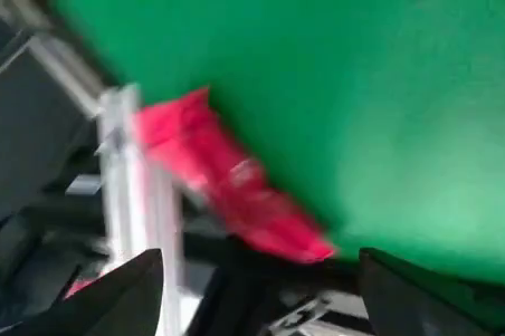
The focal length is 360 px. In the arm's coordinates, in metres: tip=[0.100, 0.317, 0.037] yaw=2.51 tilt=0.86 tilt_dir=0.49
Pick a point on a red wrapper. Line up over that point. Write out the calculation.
Red wrapper: pixel (231, 190)
Spot straight below the gripper: (307, 177)
Gap right in the image ≈ -0.021 m
Gap up in the image ≈ -0.003 m
Image right, in the arm's axes = (cos(yaw), sin(yaw)) = (cos(2.51), sin(2.51)) = (-0.807, 0.590)
Image up, in the arm's axes = (-sin(yaw), cos(yaw)) = (-0.590, -0.807)
Move = gap right * image right + gap up * image up = -0.021 * (-0.807, 0.590) + (-0.003) * (-0.590, -0.807) = (0.019, -0.010) m
Target = tip + move = (0.100, 0.317) + (0.019, -0.010) = (0.119, 0.307) m
Length of the move = sqrt(0.019^2 + (-0.010)^2) = 0.021 m
Lined up before moving (within 0.02 m)? 0.021 >= 0.02, so no
